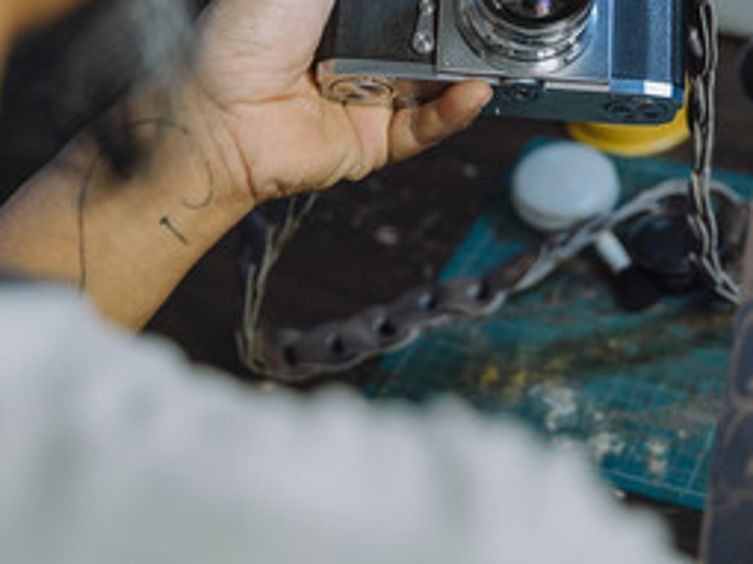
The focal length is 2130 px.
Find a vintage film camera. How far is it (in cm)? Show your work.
Position in the image: (515, 10)
Endpoints: (335, 13), (683, 10)
Span in the image = sqrt((683 - 335)**2 + (13 - 10)**2) = 348 px
Actual span ~ 14.2 cm
Distance from the camera = focal length * actual span / span in the image = 2130 * 14.2 / 348 = 86.9 cm
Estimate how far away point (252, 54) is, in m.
0.872
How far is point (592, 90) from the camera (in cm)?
85.4
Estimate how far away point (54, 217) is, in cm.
83.1
